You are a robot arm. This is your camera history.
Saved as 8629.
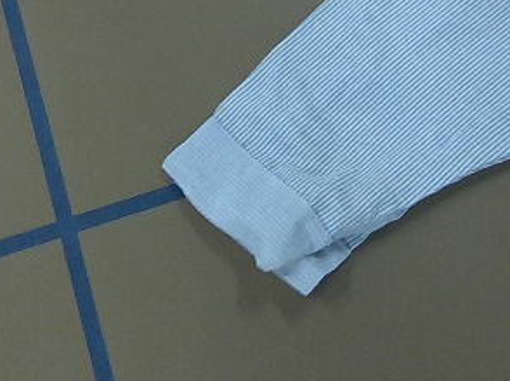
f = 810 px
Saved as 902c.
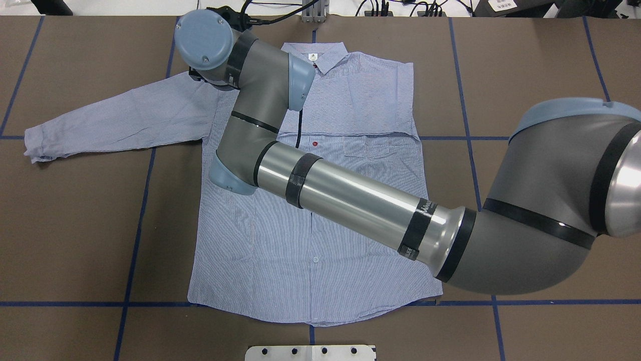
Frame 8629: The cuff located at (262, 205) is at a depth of eighteen inches.
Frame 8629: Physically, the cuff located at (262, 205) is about four inches in length.
